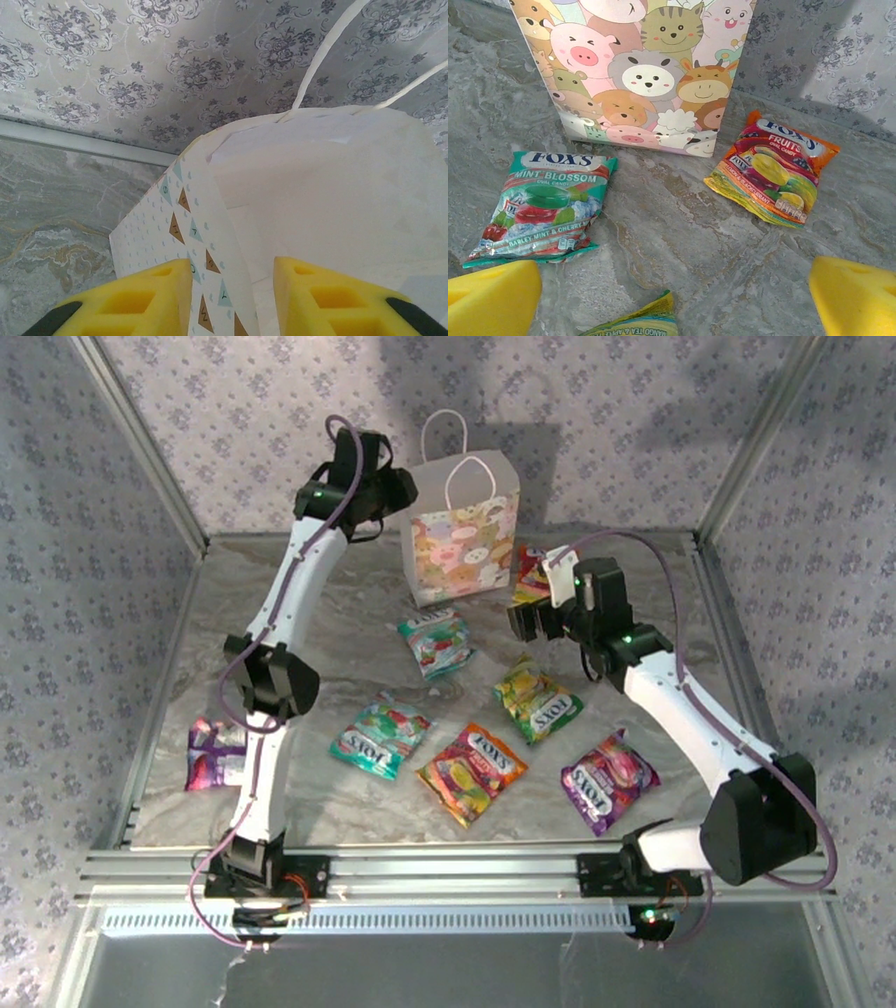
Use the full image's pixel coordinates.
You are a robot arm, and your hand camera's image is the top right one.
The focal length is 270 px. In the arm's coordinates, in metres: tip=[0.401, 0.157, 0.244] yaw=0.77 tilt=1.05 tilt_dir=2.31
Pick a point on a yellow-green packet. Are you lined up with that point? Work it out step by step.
Yellow-green packet: at (637, 323)
Going straight down, the gripper lands at: (664, 325)
Gap right in the picture ≈ -0.025 m
Gap up in the picture ≈ 0.001 m
Picture right, in the arm's axes = (cos(yaw), sin(yaw)) = (cos(0.77), sin(0.77)) = (0.718, 0.696)
Picture up, in the arm's axes = (-sin(yaw), cos(yaw)) = (-0.696, 0.718)
Move = gap right · picture right + gap up · picture up = -0.025 · (0.718, 0.696) + 0.001 · (-0.696, 0.718) = (-0.019, -0.017) m
New position = tip + move = (0.401, 0.157) + (-0.019, -0.017) = (0.382, 0.140) m
Length of the move = √((-0.019)² + (-0.017)²) = 0.025 m
Lined up (within 0.02 m)? 0.025 ≥ 0.02, so no
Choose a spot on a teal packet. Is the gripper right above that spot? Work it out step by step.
Teal packet: at (542, 206)
Going straight down, the gripper lands at: (664, 325)
Gap right in the picture ≈ -0.135 m
Gap up in the picture ≈ 0.114 m
Picture right, in the arm's axes = (cos(yaw), sin(yaw)) = (cos(0.77), sin(0.77)) = (0.718, 0.696)
Picture up, in the arm's axes = (-sin(yaw), cos(yaw)) = (-0.696, 0.718)
Move = gap right · picture right + gap up · picture up = -0.135 · (0.718, 0.696) + 0.114 · (-0.696, 0.718) = (-0.176, -0.012) m
New position = tip + move = (0.401, 0.157) + (-0.176, -0.012) = (0.225, 0.145) m
Length of the move = √((-0.176)² + (-0.012)²) = 0.176 m
Lined up (within 0.02 m)? 0.176 ≥ 0.02, so no
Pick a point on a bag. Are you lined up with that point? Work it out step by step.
Bag: at (637, 70)
Going straight down, the gripper lands at: (664, 325)
Gap right in the picture ≈ -0.029 m
Gap up in the picture ≈ 0.201 m
Picture right, in the arm's axes = (cos(yaw), sin(yaw)) = (cos(0.77), sin(0.77)) = (0.718, 0.696)
Picture up, in the arm's axes = (-sin(yaw), cos(yaw)) = (-0.696, 0.718)
Move = gap right · picture right + gap up · picture up = -0.029 · (0.718, 0.696) + 0.201 · (-0.696, 0.718) = (-0.161, 0.124) m
New position = tip + move = (0.401, 0.157) + (-0.161, 0.124) = (0.240, 0.281) m
Length of the move = √((-0.161)² + 0.124²) = 0.203 m
Lined up (within 0.02 m)? 0.203 ≥ 0.02, so no
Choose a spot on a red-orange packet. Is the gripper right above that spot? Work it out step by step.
Red-orange packet: at (773, 168)
Going straight down, the gripper lands at: (664, 325)
Gap right in the picture ≈ 0.137 m
Gap up in the picture ≈ 0.172 m
Picture right, in the arm's axes = (cos(yaw), sin(yaw)) = (cos(0.77), sin(0.77)) = (0.718, 0.696)
Picture up, in the arm's axes = (-sin(yaw), cos(yaw)) = (-0.696, 0.718)
Move = gap right · picture right + gap up · picture up = 0.137 · (0.718, 0.696) + 0.172 · (-0.696, 0.718) = (-0.021, 0.219) m
New position = tip + move = (0.401, 0.157) + (-0.021, 0.219) = (0.380, 0.376) m
Length of the move = √((-0.021)² + 0.219²) = 0.220 m
Lined up (within 0.02 m)? 0.220 ≥ 0.02, so no
